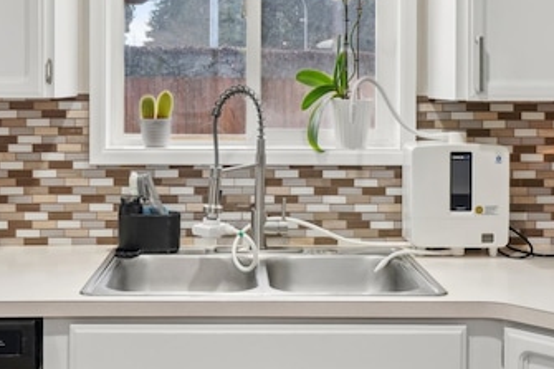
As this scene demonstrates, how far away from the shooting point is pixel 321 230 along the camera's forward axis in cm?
259

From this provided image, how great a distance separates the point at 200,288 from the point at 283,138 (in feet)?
1.81

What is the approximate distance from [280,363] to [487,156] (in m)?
0.87

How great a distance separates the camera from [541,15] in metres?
2.30

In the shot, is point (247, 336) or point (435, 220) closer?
point (247, 336)

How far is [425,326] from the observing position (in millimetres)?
2034

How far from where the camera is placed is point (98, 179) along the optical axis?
2629 mm

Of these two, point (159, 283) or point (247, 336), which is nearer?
point (247, 336)

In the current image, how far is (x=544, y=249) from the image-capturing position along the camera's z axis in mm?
2681

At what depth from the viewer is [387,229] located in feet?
8.82

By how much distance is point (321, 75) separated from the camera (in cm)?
262

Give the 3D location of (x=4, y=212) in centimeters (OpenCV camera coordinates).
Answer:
(-81, 8, 262)

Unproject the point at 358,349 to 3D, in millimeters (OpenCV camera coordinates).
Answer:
(182, 370, 2028)

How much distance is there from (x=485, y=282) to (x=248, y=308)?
2.01ft

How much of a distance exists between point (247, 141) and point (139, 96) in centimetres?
36

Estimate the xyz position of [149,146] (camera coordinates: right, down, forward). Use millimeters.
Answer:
(-380, -113, 2629)

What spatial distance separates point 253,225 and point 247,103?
0.42m

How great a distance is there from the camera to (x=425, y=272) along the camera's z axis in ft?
7.56

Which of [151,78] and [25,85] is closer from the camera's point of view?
[25,85]

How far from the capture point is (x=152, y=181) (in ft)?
8.54

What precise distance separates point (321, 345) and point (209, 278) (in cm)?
55
